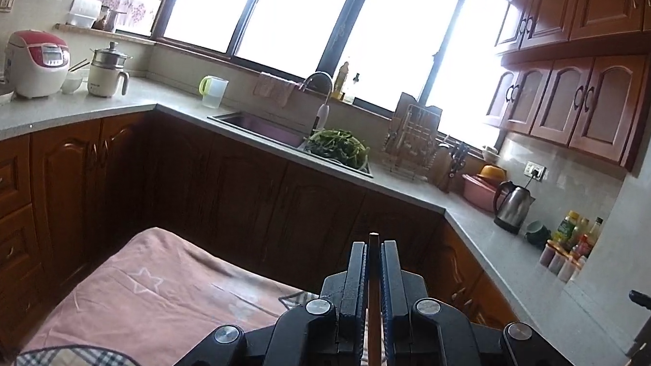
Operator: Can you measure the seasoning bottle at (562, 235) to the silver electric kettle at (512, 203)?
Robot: 31.4 cm.
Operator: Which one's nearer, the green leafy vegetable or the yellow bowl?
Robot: The green leafy vegetable.
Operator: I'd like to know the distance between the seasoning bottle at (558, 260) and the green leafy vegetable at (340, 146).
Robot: 109.1 cm.
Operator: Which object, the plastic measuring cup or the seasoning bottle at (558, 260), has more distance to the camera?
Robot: The plastic measuring cup.
